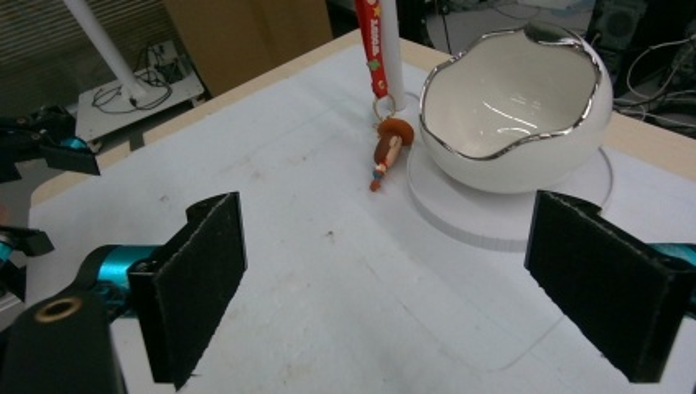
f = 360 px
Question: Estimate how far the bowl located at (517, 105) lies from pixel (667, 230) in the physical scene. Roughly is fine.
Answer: 14 centimetres.

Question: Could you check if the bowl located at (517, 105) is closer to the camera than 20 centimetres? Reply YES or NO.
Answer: NO.

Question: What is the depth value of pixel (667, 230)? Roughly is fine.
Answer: 25 centimetres.

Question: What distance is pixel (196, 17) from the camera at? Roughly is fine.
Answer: 163 centimetres.

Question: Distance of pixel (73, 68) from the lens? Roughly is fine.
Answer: 222 centimetres.

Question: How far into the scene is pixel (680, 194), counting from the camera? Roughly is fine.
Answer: 27 centimetres.

